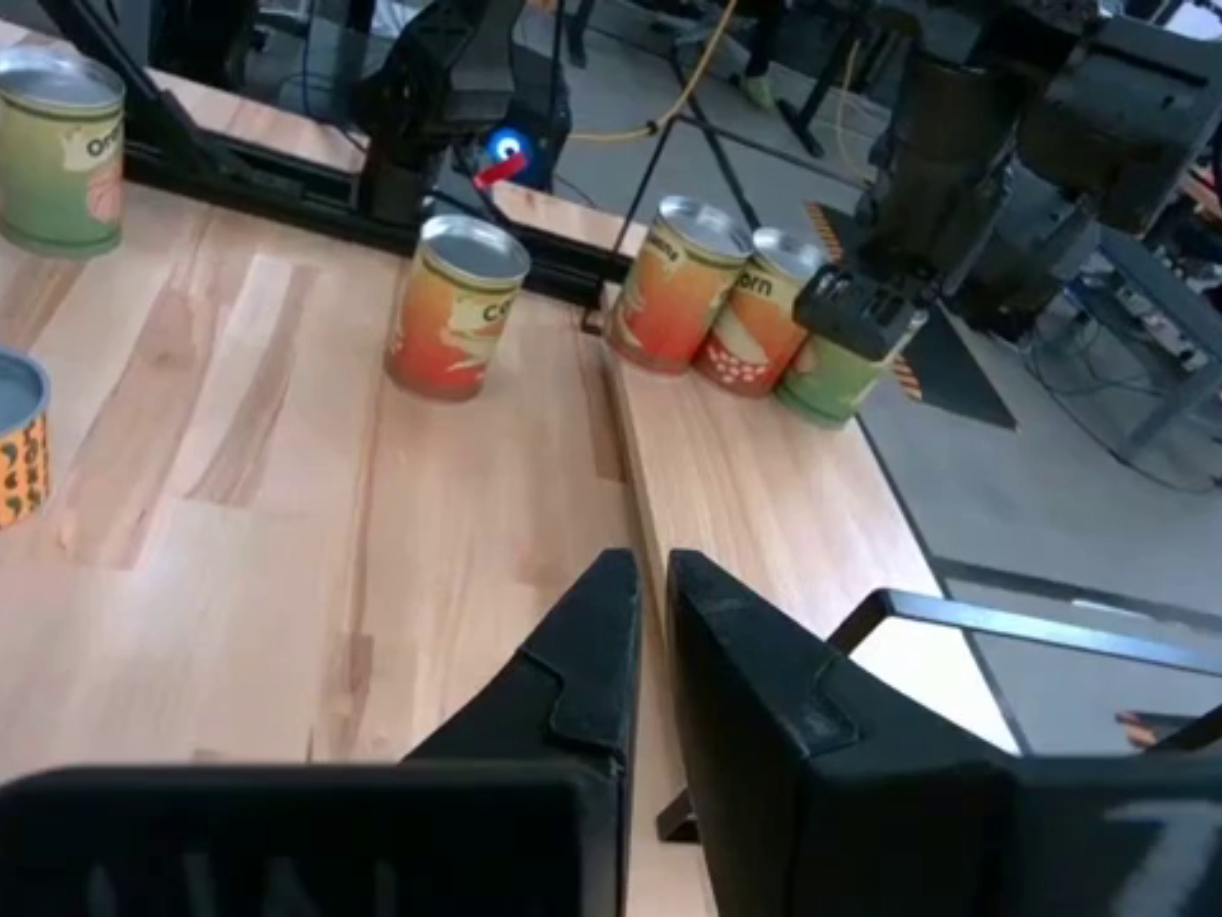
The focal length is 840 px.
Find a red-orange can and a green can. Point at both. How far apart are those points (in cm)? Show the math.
Red-orange can: at (469, 271), depth ≈ 47.8 cm
Green can: at (831, 378), depth ≈ 57.9 cm
Offset across the image ≈ 24.1 cm
Depth offset = 57.9 - 47.8 = 10.1 cm
Total distance = √(offset across the image² + depth offset²) = √(24.1² + 10.1²) = 26.1 cm
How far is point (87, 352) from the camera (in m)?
0.454
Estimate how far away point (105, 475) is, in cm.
40.3
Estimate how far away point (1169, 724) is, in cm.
192.5
